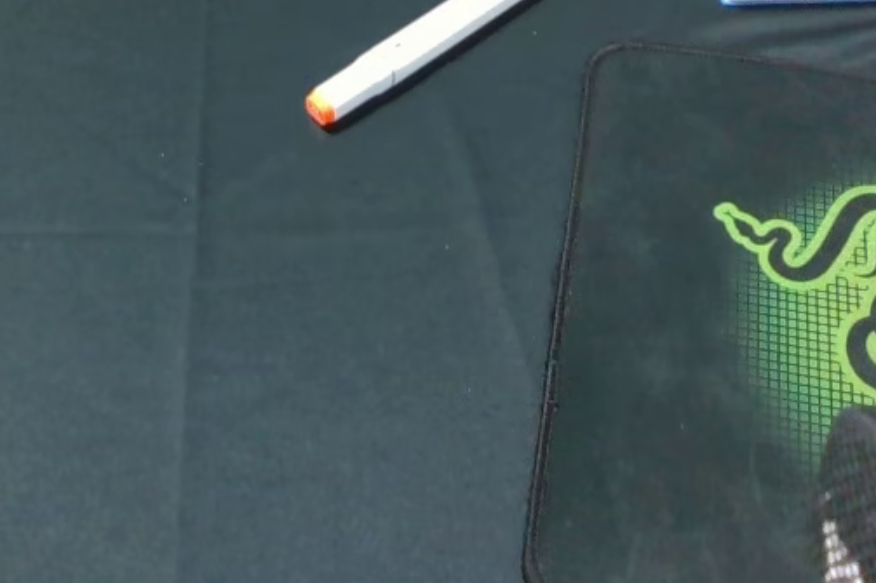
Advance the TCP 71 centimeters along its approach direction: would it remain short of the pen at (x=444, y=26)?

Nope

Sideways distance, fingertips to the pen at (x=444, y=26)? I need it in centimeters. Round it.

4 right

